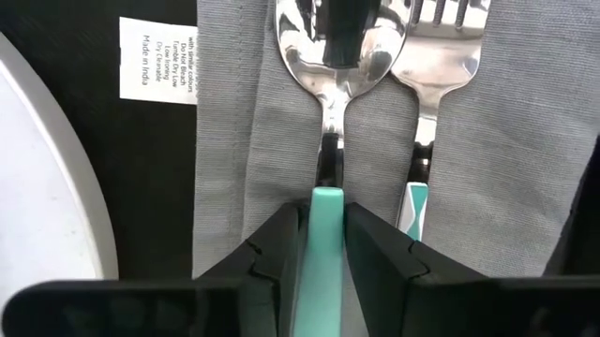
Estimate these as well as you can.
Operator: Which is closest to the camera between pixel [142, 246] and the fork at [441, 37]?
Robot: The fork at [441, 37].
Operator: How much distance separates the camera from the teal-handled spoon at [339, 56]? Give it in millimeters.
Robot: 93 mm.
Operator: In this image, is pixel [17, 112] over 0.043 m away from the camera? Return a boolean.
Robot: True
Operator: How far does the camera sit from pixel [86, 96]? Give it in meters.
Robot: 0.10 m.
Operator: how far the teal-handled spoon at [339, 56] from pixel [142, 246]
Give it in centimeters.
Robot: 10 cm.
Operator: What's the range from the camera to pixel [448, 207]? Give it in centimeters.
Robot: 11 cm.
